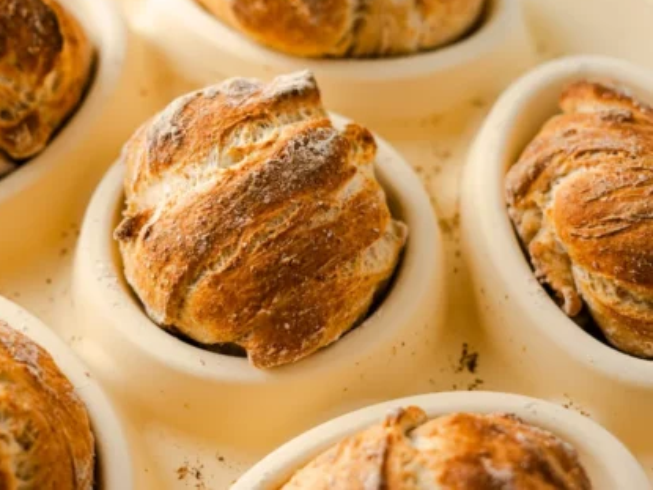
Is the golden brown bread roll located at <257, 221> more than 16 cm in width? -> No.
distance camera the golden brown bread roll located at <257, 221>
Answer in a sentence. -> Its depth is about 39.5 cm.
